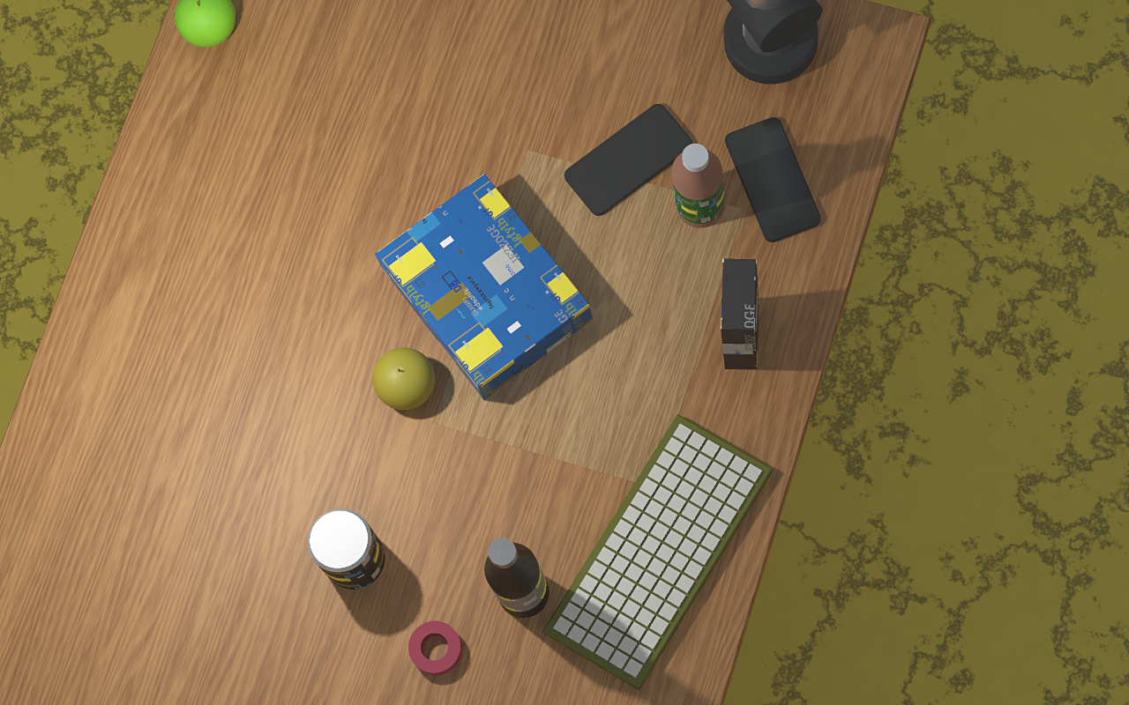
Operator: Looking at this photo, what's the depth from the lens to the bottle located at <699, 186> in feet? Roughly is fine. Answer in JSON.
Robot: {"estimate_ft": 10}
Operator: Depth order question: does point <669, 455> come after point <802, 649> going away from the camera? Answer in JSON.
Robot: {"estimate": false}
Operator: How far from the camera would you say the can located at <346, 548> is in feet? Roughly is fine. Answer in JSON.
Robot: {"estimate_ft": 10}
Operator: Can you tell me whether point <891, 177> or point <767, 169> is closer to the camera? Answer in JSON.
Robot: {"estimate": "point <767, 169>"}
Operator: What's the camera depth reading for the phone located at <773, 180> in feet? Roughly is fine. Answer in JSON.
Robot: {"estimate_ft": 10}
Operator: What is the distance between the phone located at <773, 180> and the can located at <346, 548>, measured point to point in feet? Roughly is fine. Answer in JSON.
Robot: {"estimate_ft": 2}
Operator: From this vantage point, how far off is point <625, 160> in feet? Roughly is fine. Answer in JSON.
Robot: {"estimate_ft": 10}
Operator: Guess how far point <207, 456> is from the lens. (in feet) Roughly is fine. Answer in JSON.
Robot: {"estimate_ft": 10}
